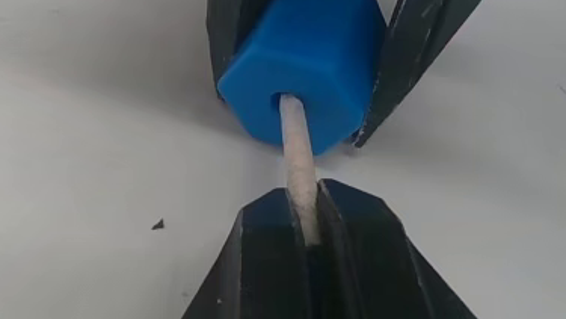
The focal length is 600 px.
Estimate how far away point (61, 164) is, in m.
0.12
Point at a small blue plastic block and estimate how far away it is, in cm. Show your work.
Position in the image: (314, 44)
Endpoints: (256, 24), (369, 97)
Apparent span = sqrt((369 - 256)**2 + (97 - 24)**2) = 135 px
Actual span ~ 2.6 cm
Depth = focal length * actual span / apparent span = 600 * 2.6 / 135 = 11.6 cm
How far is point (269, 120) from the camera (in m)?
0.12
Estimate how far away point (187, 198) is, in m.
0.12
